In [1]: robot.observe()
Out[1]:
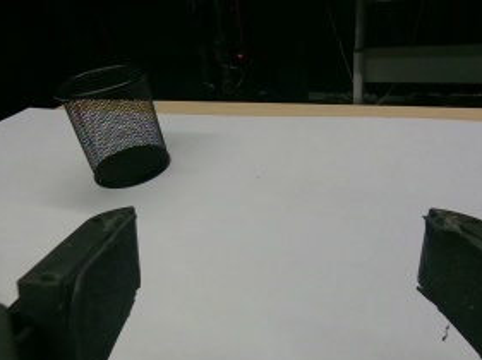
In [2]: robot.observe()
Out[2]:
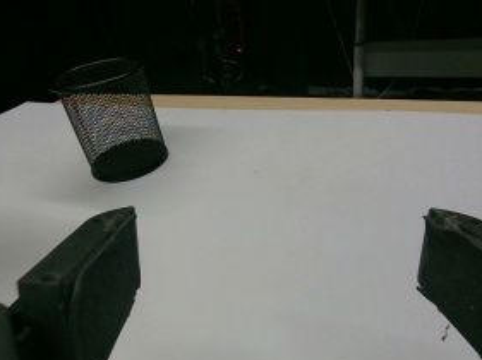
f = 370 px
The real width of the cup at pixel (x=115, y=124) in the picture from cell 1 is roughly 7 centimeters.
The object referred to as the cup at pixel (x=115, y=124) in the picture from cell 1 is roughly 12 centimeters long.
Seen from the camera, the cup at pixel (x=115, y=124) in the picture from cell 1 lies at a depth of 34 centimeters.
